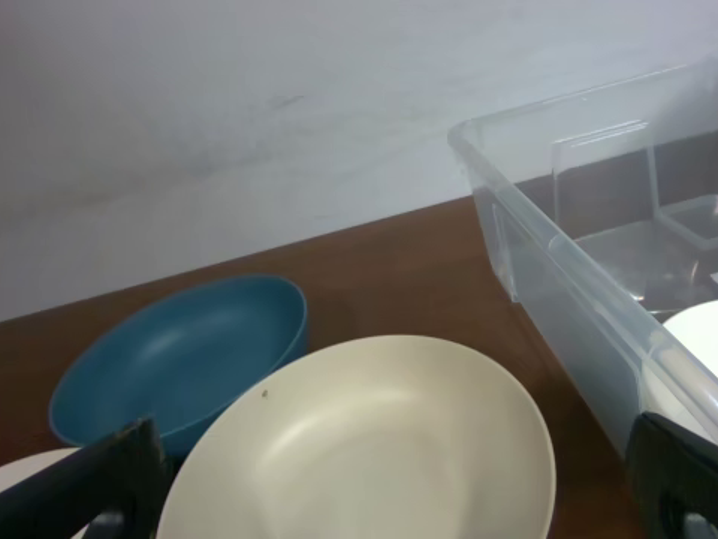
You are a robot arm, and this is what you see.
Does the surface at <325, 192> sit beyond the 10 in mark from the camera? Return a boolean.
True
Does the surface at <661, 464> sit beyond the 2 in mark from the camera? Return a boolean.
True
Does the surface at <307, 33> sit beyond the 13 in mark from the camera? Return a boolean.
True
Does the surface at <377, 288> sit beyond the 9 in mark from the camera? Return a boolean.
True
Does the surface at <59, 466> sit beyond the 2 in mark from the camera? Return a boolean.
True
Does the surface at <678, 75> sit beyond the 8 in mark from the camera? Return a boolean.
True
